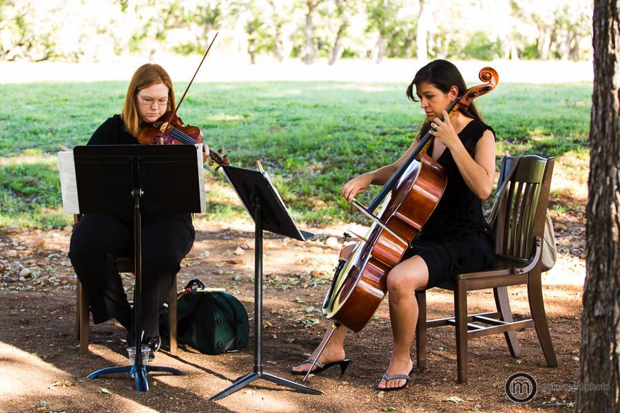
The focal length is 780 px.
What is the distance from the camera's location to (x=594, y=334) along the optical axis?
263 cm

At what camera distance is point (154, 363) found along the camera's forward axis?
13.2 ft

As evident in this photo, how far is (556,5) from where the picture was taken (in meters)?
33.5

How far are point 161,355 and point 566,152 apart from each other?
22.0ft

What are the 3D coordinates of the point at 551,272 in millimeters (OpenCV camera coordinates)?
(1921, 529, 6199)

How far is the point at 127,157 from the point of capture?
3.55 m

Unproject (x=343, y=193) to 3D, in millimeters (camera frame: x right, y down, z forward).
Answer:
(165, -63, 3852)

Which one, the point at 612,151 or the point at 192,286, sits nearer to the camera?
the point at 612,151

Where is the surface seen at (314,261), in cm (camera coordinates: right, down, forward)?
(4, 47, 658)

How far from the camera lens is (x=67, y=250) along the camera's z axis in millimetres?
6906

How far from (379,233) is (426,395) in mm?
774

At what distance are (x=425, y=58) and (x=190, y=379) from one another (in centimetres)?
2623

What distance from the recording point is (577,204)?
8.28 m

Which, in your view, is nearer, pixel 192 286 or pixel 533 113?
pixel 192 286

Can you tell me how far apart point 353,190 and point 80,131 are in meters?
8.18

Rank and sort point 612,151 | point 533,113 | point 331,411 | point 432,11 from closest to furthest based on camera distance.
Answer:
1. point 612,151
2. point 331,411
3. point 533,113
4. point 432,11

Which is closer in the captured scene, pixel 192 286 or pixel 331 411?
pixel 331 411

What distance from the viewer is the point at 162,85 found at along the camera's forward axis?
4.39 m

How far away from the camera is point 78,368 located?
3951 millimetres

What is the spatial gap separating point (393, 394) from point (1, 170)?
23.4 feet

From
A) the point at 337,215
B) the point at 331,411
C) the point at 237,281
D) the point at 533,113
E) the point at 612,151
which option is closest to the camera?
the point at 612,151

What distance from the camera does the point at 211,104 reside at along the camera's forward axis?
46.3ft

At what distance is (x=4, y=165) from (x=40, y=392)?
6533 mm
